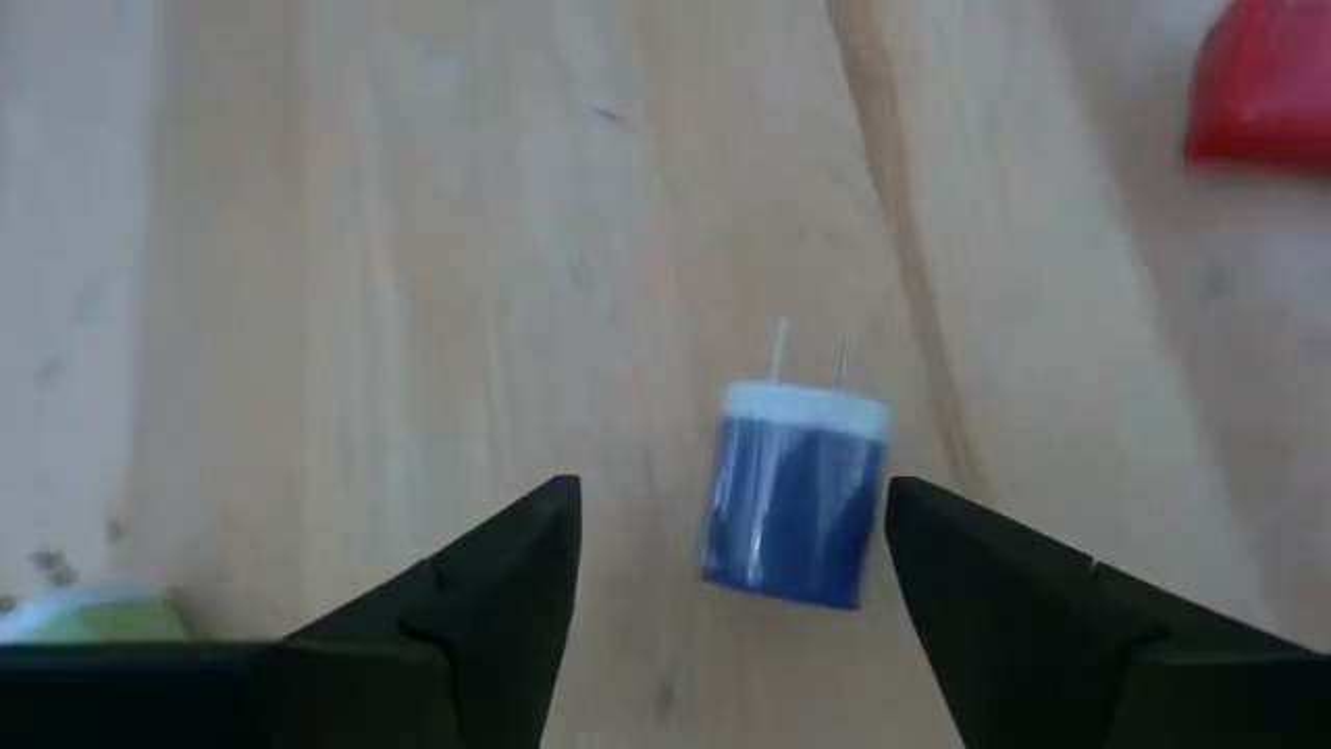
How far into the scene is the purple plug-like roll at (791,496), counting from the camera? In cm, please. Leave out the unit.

10.8

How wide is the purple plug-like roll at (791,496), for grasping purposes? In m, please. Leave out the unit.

0.028

